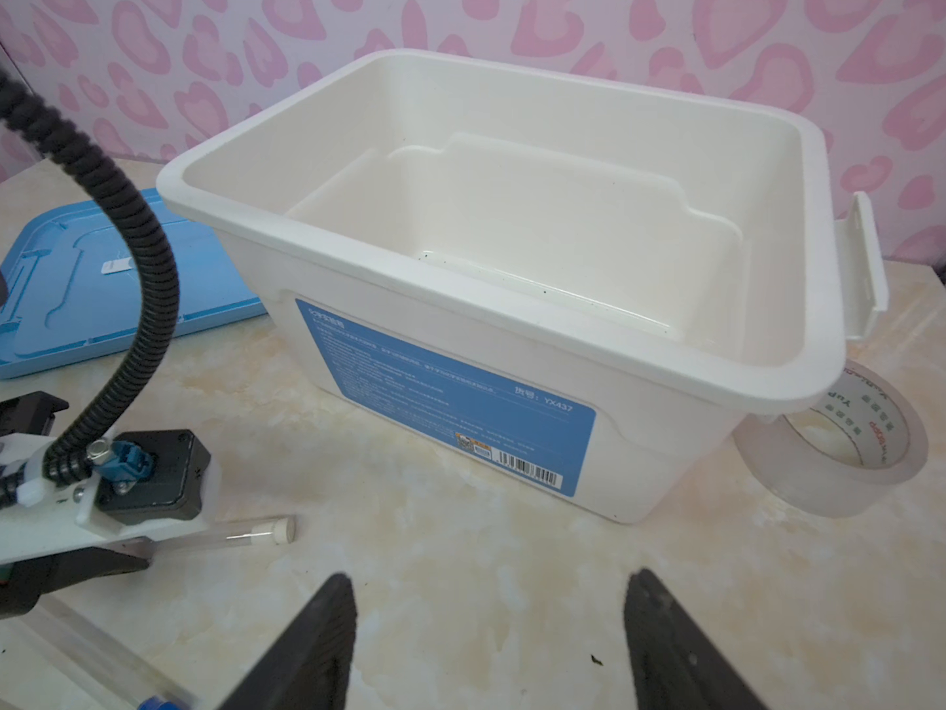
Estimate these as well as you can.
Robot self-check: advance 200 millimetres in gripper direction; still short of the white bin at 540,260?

Yes.

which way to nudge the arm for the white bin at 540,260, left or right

Right, I think.

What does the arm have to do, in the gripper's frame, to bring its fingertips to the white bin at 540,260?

Shift 54 millimetres right, 32 millimetres down and 339 millimetres forward.

